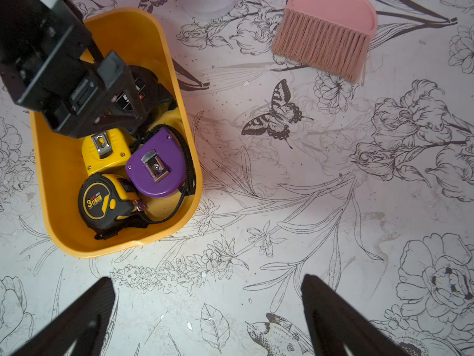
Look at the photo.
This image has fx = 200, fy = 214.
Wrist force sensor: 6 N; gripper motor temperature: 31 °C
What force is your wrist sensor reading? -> 6 N
Looking at this frame, should the TCP go left to align with the black-and-yellow tape measure near (104, 200)? Return a boolean. -> True
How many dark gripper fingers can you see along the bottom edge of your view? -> I can see two dark fingers along the bottom edge.
How do I reposition the tool tip sideways and up or down so it's aimed at the plain yellow tape measure near (105, 151)? Reply in plain English. -> Aligning the claw with the plain yellow tape measure near (105, 151) in the tool frame takes 128 mm to the left and 1 mm up.
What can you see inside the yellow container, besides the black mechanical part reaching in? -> I can see tape measures, including a purple one, a yellow one and a black-and-yellow one.
Where does the purple tape measure near (157, 163) sit laterally compared with the fingertips? Reply in plain English. -> For the fingers to line up with the purple tape measure near (157, 163), the hand should shift 60 mm to the left.
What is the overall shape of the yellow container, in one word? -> Rectangular
